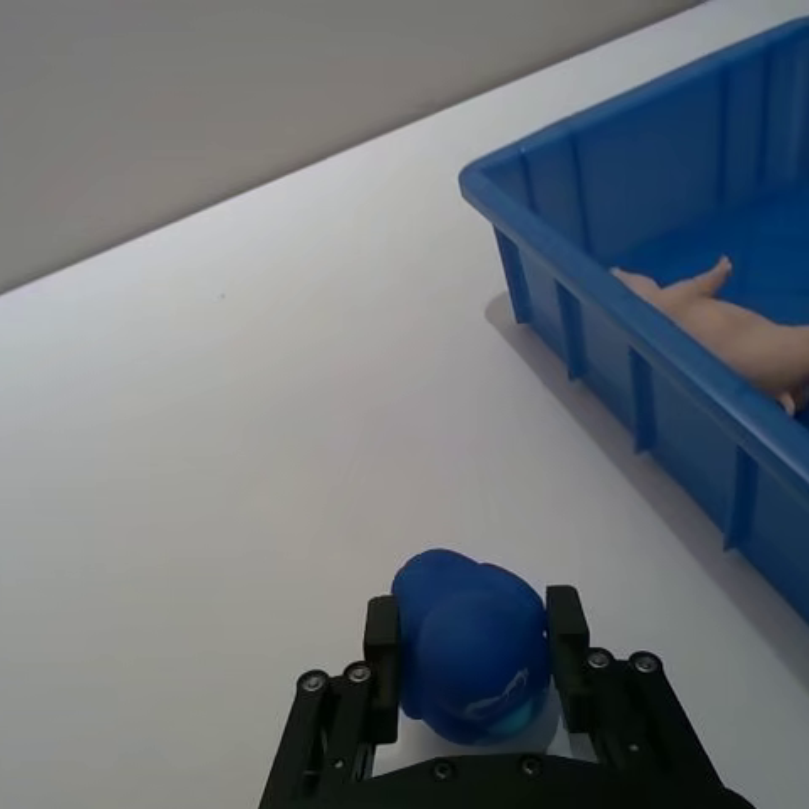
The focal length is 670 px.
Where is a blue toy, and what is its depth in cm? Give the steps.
Location: (471, 644)
Opposite edges: (403, 651), (546, 638)
Apparent size = √((546 - 403)² + (651 - 638)²) = 144 px
Physical size ≈ 3.4 cm
Depth = focal length · physical size / apparent size = 670 · 3.4 / 144 = 15.8 cm
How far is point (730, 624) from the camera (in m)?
0.183
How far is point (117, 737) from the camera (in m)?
0.198
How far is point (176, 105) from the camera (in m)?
0.441
